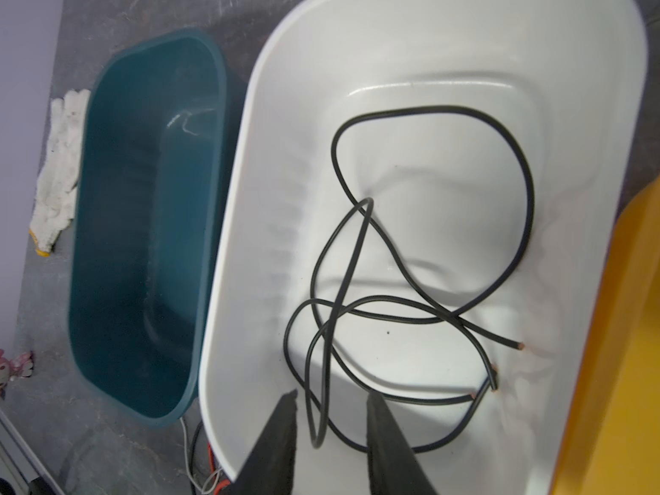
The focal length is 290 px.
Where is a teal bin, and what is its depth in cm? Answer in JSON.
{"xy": [165, 105], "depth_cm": 26.4}
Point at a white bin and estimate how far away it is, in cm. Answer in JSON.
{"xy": [546, 62], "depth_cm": 12.1}
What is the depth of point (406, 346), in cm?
17.6
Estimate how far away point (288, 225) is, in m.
0.20
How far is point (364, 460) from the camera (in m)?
0.17
